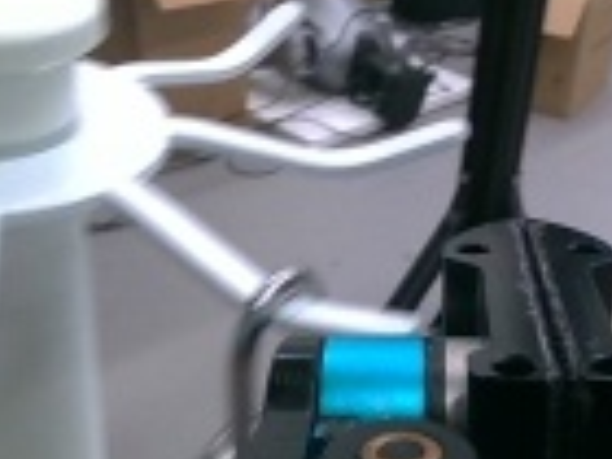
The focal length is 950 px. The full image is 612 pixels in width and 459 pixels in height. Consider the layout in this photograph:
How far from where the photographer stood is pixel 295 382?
0.086 metres

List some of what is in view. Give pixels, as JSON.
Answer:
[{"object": "thin metal ring", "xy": [260, 316]}]

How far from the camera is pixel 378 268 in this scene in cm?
205.1

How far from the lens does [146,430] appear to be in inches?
63.12

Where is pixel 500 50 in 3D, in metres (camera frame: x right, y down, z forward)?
(0.320, -0.291, 1.528)

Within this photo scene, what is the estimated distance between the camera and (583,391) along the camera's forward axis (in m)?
0.080

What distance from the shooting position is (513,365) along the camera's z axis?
8.3 cm

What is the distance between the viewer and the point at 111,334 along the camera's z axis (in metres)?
1.823

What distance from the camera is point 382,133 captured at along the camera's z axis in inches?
102.75

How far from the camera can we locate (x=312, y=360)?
3.43 inches

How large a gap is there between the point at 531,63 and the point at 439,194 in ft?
2.705

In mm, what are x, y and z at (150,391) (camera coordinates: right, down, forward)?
(-262, 283, 1690)
